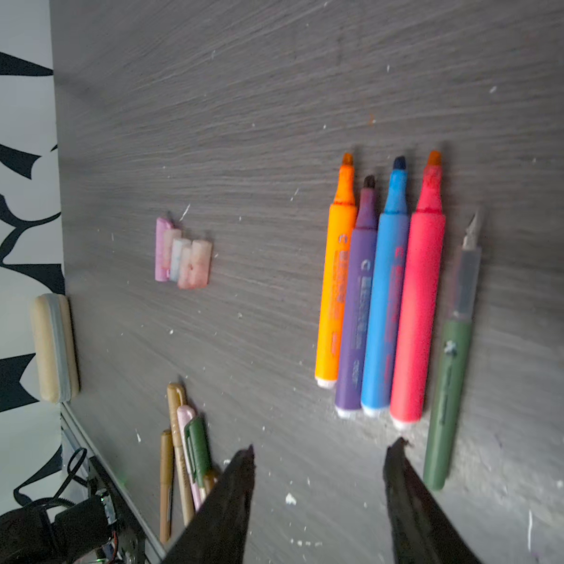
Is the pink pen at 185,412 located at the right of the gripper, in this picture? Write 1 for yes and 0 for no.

0

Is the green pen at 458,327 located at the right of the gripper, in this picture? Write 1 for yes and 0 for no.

1

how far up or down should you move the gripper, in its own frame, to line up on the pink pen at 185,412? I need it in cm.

It's 14.9 cm down in the gripper's frame.

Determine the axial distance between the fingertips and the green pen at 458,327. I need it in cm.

Approx. 5.9 cm.

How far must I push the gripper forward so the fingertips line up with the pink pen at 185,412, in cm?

Around 15.7 cm forward.

